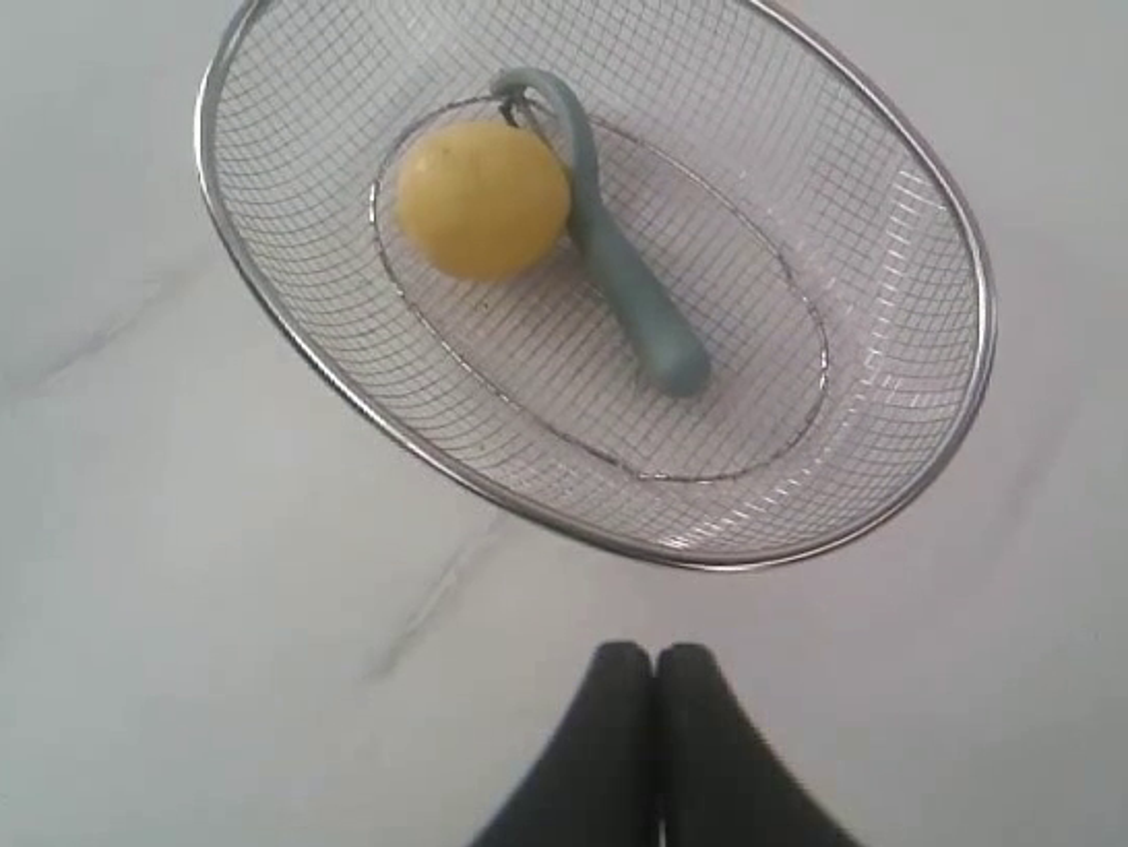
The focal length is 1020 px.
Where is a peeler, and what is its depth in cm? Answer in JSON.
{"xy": [639, 312], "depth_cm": 40.3}
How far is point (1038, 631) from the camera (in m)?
0.379
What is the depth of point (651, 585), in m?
0.382
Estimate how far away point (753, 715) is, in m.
0.370
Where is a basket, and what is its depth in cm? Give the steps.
Position in the image: (887, 478)
Opposite edges: (248, 286), (992, 286)
Apparent size = 992 − 248 = 744 px
True size ≈ 24.9 cm
Distance from the camera = focal length × true size / apparent size = 1020 × 24.9 / 744 = 34.1 cm
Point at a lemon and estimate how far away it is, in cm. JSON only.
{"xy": [482, 197], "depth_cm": 34.5}
